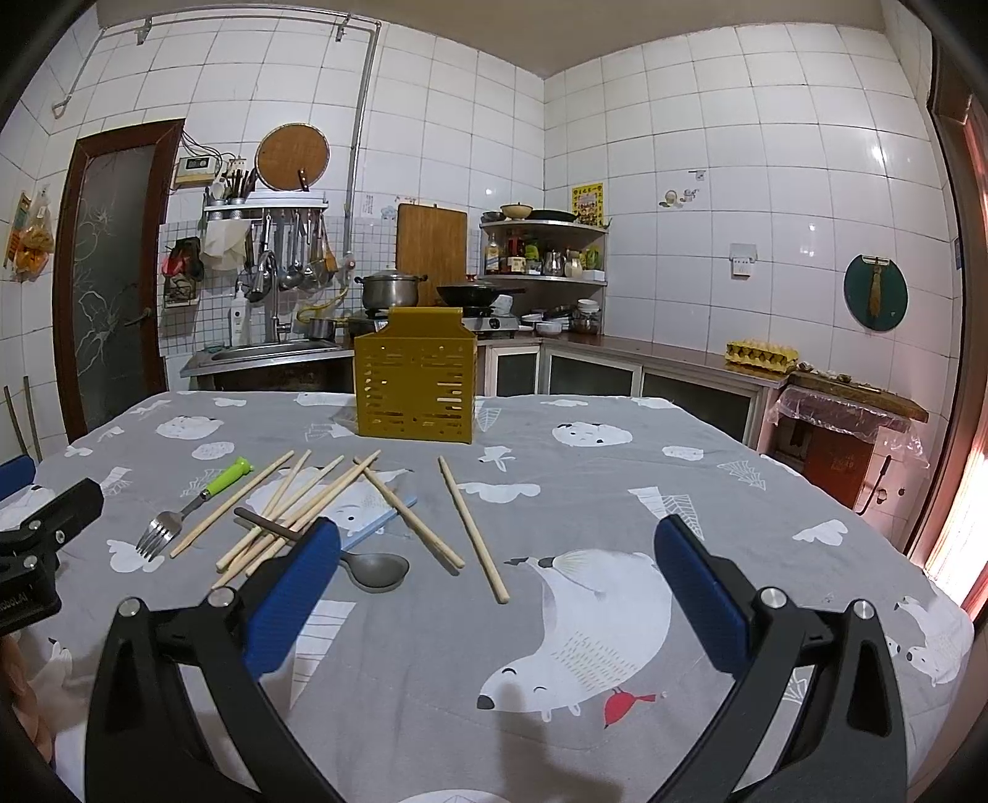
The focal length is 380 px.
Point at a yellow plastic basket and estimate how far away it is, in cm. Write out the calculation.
Location: (413, 369)
Edge pixels: (354, 370), (474, 375)
Apparent span = √((474 - 354)² + (375 - 370)²) = 120 px
Physical span ≈ 15.4 cm
Depth = focal length · physical span / apparent span = 380 · 15.4 / 120 = 48.8 cm
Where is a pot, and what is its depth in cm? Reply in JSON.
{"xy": [389, 288], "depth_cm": 147.7}
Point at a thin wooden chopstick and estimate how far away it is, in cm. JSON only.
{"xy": [495, 581], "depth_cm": 22.9}
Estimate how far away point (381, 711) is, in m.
0.13
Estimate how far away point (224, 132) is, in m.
1.07
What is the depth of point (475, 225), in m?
2.08
